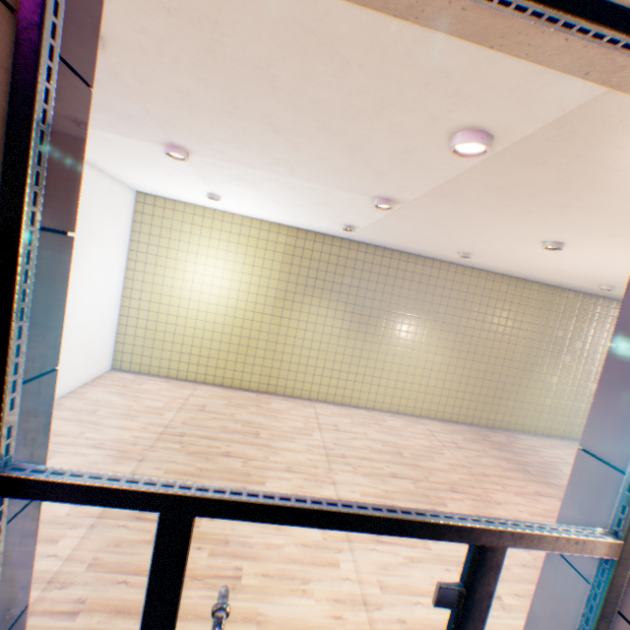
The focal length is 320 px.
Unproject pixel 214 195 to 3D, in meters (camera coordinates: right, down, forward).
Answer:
(-1.94, -2.30, 6.05)

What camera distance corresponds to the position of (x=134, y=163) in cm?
504

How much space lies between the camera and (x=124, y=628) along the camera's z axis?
2631 mm

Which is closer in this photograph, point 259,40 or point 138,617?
point 259,40

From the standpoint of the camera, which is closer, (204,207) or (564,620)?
(564,620)

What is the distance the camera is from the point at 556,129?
2.03 meters

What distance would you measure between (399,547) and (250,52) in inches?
209

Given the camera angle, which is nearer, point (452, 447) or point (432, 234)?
point (432, 234)

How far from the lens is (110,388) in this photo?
270 inches

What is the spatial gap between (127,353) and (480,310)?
947 cm

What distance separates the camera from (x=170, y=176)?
17.7 feet

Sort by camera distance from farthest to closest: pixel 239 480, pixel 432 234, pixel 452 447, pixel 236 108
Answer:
pixel 452 447 > pixel 432 234 > pixel 239 480 > pixel 236 108

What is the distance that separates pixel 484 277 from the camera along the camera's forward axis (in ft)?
28.6

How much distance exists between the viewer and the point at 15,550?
50.6 inches

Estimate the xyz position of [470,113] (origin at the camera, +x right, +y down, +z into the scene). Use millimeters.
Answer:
(1007, -1308, 2047)

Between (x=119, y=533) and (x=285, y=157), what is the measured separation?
4.53 metres

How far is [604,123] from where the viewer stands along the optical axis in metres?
1.88

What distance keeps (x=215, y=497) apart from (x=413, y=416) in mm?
8669

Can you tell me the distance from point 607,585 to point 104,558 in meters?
4.05

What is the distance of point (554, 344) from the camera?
9211mm

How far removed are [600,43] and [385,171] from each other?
2.25 metres

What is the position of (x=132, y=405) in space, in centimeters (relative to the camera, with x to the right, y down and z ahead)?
(-367, 181, 633)

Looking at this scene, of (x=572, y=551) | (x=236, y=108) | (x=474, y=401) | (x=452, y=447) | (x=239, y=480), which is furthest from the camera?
(x=474, y=401)
